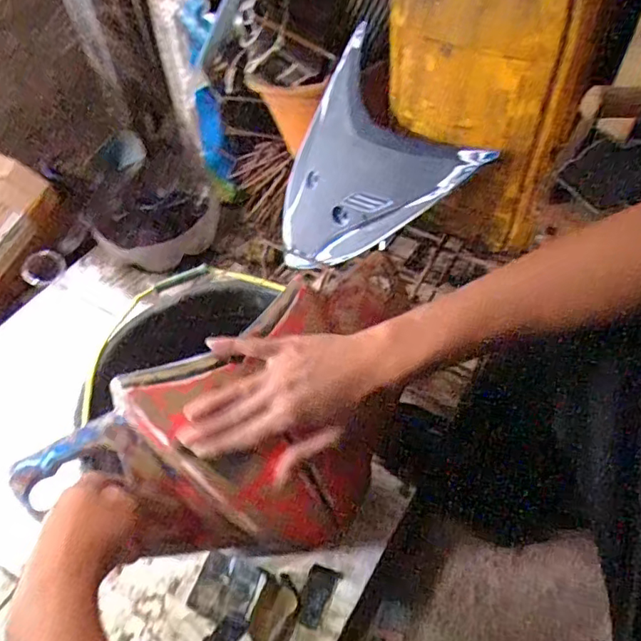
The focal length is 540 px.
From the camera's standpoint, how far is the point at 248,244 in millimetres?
1124

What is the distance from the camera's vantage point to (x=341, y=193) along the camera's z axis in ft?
2.473

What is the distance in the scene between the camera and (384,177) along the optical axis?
712 mm

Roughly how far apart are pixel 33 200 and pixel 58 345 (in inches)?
11.37

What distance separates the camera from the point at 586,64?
0.594m

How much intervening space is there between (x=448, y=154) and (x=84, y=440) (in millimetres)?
522

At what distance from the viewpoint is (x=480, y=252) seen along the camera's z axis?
0.824 meters

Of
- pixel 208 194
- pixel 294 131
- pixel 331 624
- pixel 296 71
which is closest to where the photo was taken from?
pixel 331 624

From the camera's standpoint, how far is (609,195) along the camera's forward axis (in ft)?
1.932

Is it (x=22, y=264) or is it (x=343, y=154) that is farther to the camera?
(x=22, y=264)

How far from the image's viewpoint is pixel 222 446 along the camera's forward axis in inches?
17.60

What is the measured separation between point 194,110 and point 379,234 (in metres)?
0.486

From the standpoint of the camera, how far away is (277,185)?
102.7 cm

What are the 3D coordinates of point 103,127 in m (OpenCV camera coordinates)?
(-0.501, -0.444, 1.248)

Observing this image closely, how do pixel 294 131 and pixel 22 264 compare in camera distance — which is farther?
pixel 22 264

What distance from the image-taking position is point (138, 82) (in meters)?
1.182

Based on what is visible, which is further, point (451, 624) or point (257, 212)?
point (257, 212)

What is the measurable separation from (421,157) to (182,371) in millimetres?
411

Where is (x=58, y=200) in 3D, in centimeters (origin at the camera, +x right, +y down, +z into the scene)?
(-51.2, -23.6, 106.2)

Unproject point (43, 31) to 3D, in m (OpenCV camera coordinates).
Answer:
(-0.559, -0.586, 1.094)

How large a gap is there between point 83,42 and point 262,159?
1.477 feet

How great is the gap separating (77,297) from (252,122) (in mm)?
483

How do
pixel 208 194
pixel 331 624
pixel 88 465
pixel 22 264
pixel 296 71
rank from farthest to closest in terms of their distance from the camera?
pixel 208 194 → pixel 22 264 → pixel 296 71 → pixel 331 624 → pixel 88 465
